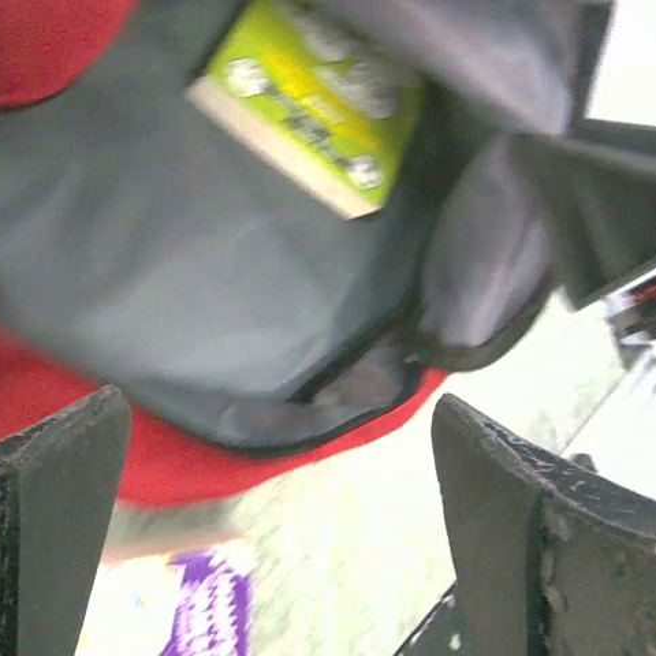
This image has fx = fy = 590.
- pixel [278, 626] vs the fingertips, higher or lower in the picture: lower
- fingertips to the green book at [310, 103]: 11.1in
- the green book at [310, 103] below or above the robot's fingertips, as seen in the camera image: above
